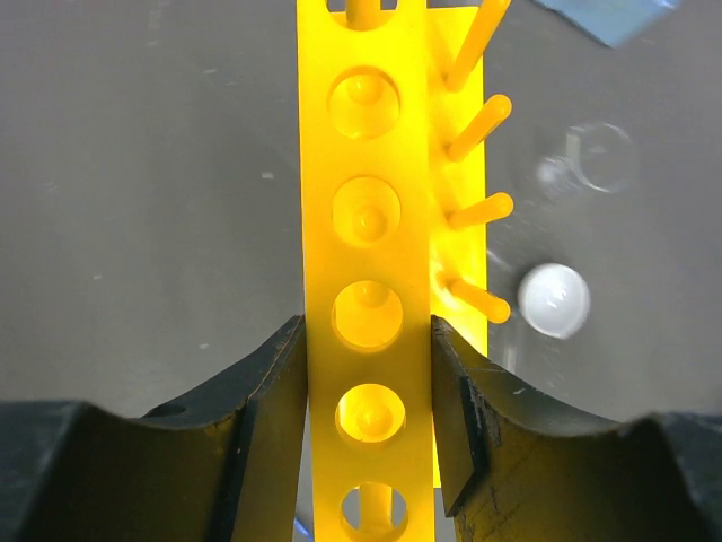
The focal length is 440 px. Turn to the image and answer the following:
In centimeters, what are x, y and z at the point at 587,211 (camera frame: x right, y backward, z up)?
(22.0, -43.7, 6.0)

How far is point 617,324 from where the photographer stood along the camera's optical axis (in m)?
0.435

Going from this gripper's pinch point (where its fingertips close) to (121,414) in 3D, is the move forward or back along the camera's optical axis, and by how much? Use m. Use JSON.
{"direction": "back", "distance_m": 0.115}

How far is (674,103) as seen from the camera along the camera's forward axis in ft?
1.500

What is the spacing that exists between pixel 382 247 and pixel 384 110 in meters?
0.043

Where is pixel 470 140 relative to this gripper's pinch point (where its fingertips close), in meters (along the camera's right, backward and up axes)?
(0.044, -0.041, 0.076)

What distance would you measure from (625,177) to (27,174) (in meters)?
0.557

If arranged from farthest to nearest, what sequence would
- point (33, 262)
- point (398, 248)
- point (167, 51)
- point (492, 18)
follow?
point (167, 51), point (33, 262), point (492, 18), point (398, 248)

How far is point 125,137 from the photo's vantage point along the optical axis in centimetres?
38.4

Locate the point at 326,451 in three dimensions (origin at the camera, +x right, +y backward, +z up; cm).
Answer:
(-0.4, -4.6, -1.9)

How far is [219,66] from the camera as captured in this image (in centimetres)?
39.8

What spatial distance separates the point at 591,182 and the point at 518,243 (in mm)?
100

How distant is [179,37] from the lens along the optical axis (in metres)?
0.394

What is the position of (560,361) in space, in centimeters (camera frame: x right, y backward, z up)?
(18.8, -42.5, -8.7)

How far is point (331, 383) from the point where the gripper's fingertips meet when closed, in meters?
0.061

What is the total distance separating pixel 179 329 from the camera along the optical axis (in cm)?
38.1

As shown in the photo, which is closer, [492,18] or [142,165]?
[492,18]

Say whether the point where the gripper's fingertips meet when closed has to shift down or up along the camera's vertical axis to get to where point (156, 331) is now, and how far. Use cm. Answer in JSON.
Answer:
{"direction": "down", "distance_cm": 3.2}

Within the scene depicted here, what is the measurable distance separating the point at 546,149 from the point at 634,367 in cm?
23.4

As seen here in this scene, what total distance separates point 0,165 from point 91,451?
0.456m

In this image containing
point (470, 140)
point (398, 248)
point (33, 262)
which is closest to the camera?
point (398, 248)

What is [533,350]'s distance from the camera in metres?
0.422

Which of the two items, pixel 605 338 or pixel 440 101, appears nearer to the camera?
pixel 440 101

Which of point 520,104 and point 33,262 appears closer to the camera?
point 33,262

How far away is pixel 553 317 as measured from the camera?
409 mm

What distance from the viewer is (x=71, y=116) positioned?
37.8 centimetres

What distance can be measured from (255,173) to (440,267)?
252 mm
